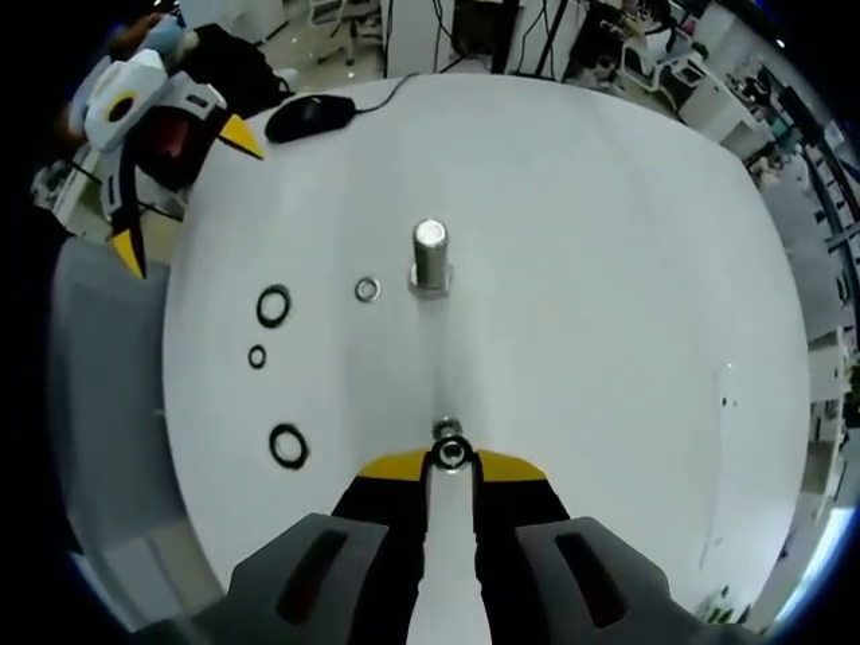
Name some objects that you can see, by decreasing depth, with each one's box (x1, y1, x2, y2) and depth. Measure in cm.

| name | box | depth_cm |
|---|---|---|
| black computer mouse | [265, 94, 356, 144] | 22.0 |
| silver metal bolt | [433, 417, 464, 441] | 18.4 |
| silver metal bolt | [410, 219, 453, 300] | 18.2 |

